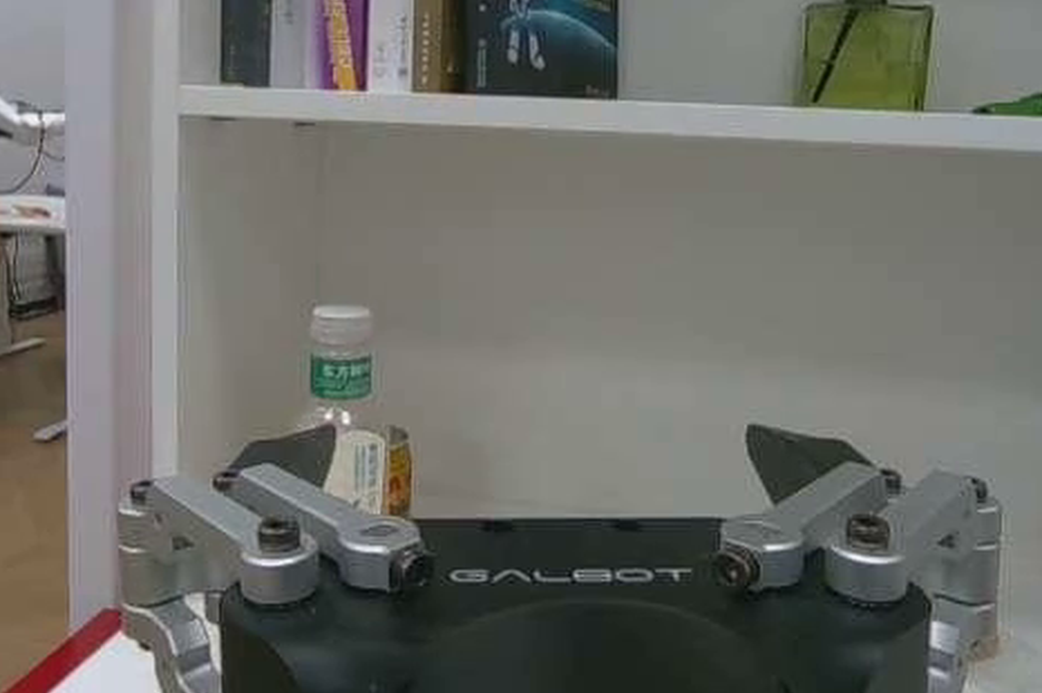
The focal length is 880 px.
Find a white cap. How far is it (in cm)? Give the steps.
Location: (338, 327)
Endpoints: (311, 325), (372, 325)
Apparent size = 372 - 311 = 61 px
Actual size ≈ 3.9 cm
Depth = focal length × actual size / apparent size = 880 × 3.9 / 61 = 56.3 cm
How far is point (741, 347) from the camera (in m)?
0.73
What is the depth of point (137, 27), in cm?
81.5
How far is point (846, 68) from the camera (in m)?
0.66
